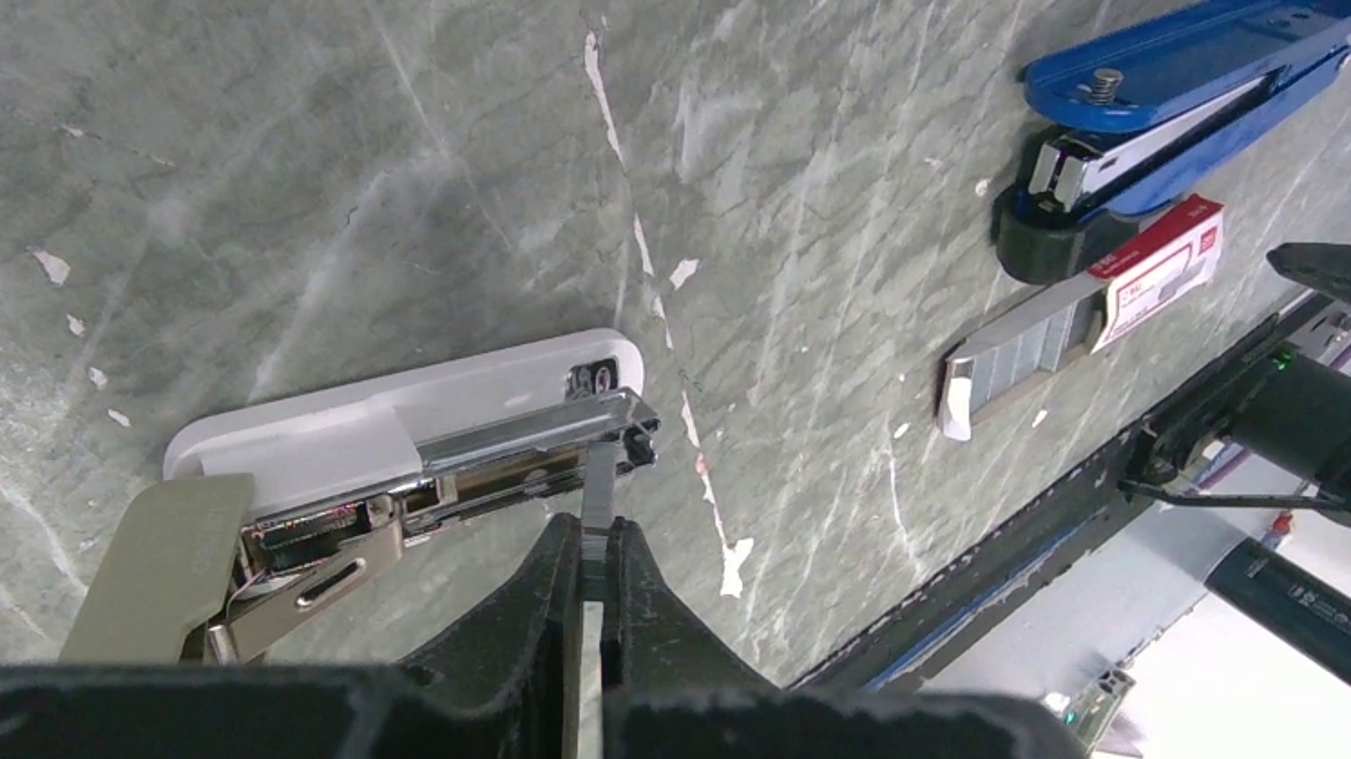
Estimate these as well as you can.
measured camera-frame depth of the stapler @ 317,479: 14.6 cm
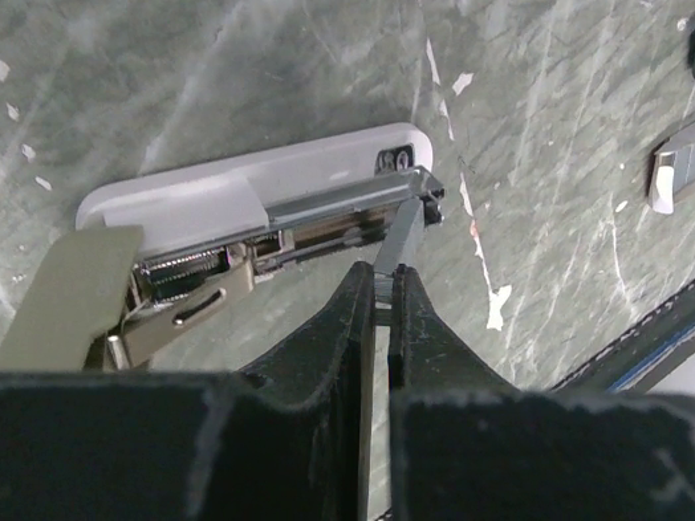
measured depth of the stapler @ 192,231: 14.2 cm
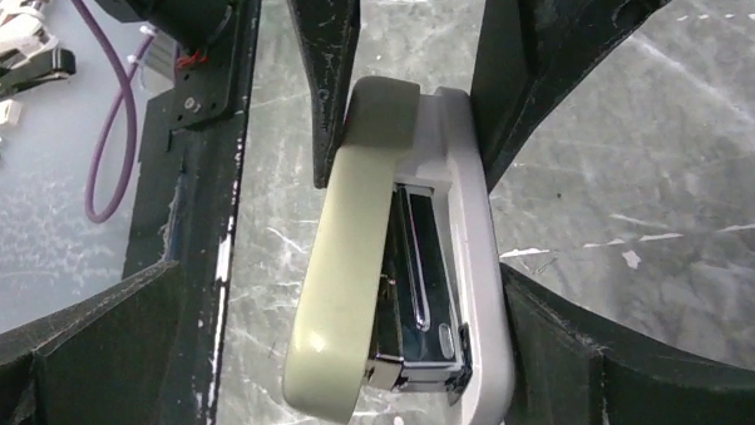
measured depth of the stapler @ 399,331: 12.1 cm
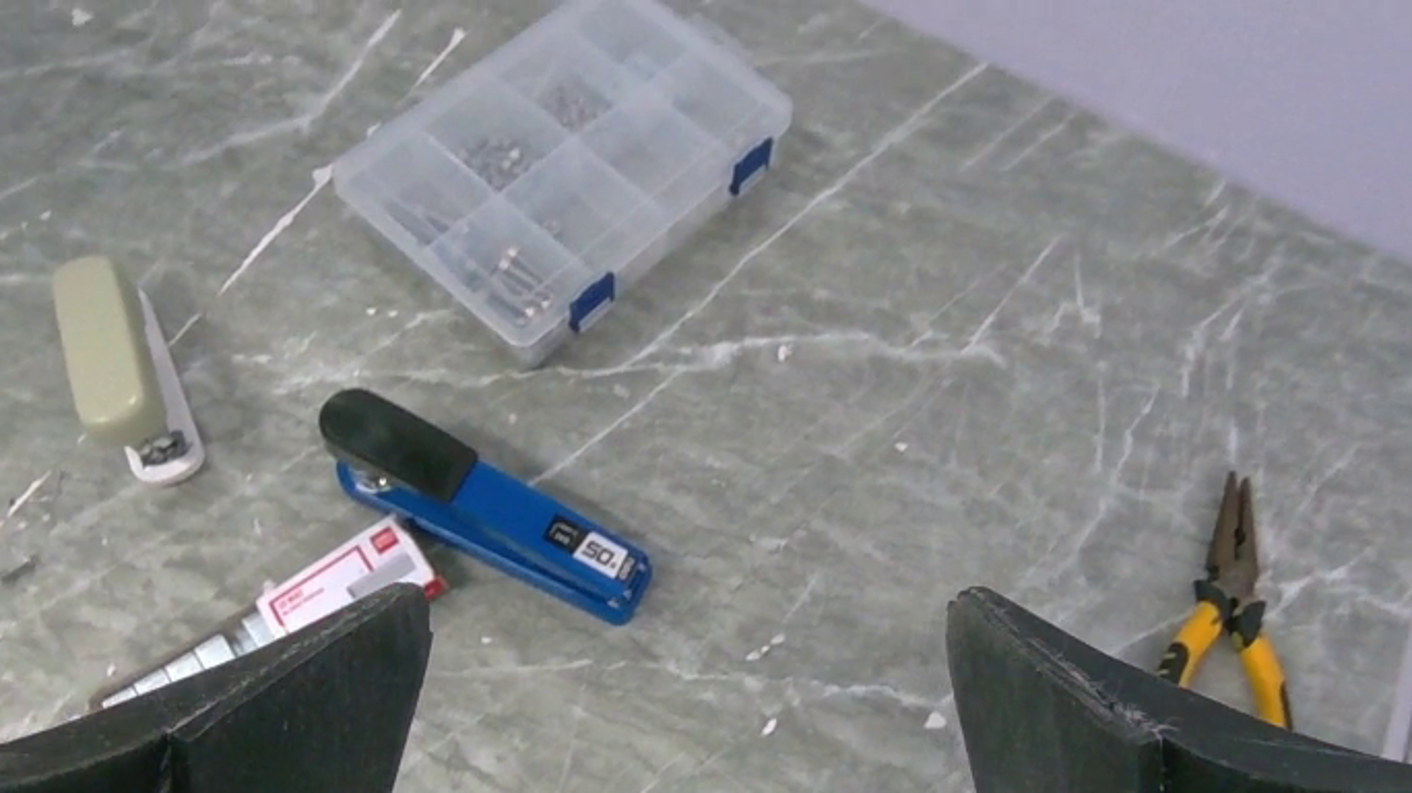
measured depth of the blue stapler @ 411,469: 36.0 cm
